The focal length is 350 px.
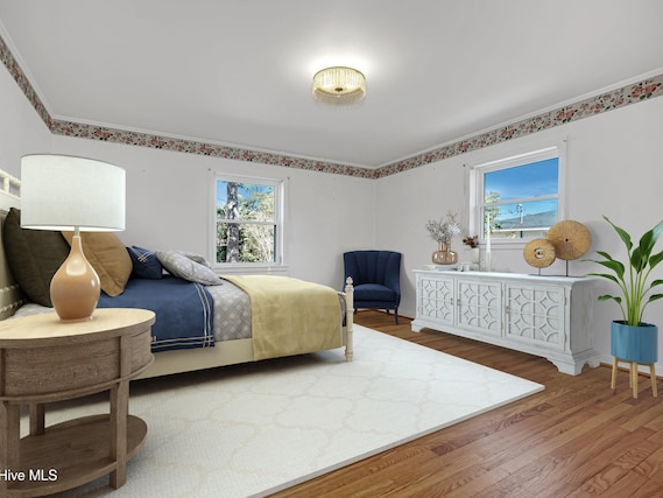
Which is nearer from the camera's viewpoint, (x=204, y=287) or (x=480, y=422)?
(x=480, y=422)

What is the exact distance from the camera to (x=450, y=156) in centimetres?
466

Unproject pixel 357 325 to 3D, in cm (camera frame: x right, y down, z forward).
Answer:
(32, 97, 449)

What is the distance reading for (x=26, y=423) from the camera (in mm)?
1908

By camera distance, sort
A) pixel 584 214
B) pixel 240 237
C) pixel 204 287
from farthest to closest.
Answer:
pixel 240 237, pixel 584 214, pixel 204 287

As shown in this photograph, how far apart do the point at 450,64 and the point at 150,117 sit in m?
3.07

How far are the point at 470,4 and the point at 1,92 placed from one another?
3.04 meters

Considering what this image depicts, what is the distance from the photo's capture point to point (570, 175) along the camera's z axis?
3463 mm

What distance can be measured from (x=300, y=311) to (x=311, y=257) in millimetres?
2575

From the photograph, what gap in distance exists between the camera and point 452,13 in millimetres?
2151

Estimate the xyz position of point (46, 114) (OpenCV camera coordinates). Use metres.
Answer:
(-2.88, -1.35, 3.49)

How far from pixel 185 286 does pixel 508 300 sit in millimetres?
2939

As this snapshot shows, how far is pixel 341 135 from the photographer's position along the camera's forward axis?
443cm

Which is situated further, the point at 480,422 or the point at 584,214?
the point at 584,214

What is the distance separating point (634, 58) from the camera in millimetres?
2690

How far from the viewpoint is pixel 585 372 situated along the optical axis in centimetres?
300

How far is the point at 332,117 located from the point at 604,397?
132 inches

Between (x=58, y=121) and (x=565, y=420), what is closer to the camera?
(x=565, y=420)

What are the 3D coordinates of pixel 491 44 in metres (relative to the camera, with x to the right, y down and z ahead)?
(1.11, -1.42, 2.48)

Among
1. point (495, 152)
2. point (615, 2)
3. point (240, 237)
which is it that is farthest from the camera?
point (240, 237)

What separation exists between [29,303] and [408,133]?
3982 mm

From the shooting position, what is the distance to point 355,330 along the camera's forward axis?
13.8 ft

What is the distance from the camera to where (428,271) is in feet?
14.1
